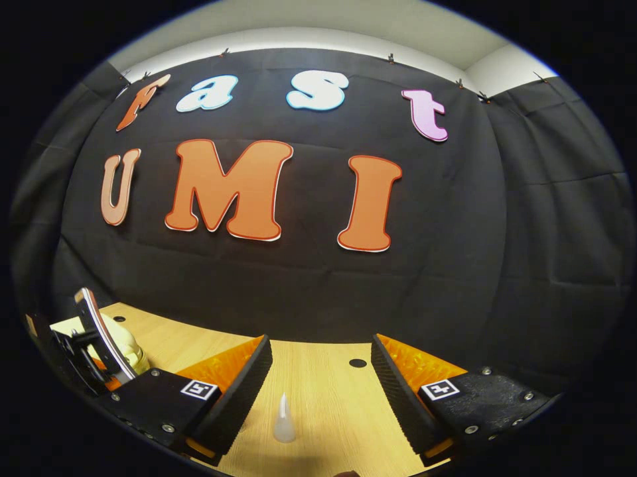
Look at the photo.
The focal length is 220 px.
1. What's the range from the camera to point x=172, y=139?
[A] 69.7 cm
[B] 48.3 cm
B
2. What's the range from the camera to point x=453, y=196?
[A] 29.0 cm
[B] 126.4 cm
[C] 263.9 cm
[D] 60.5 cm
D
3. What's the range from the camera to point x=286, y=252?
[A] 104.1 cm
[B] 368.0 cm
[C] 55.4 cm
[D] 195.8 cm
C
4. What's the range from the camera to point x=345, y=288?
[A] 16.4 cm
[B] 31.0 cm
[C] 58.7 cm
C
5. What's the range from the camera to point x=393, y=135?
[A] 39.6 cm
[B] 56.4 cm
B
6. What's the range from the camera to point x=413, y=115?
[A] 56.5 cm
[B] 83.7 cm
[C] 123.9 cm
A
